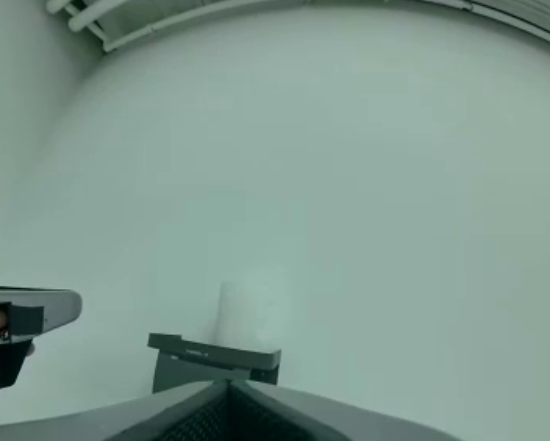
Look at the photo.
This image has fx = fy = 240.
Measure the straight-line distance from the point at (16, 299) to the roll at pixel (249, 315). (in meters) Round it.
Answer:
Roughly 0.28m.
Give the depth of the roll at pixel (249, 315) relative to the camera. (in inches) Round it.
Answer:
Close to 13in.
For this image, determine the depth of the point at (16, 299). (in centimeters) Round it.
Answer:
Looks like 9cm.
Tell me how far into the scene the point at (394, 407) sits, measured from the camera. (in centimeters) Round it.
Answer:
Looks like 25cm.
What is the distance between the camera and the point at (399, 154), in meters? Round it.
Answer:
Looks like 0.46m.
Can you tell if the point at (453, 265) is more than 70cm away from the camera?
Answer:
no
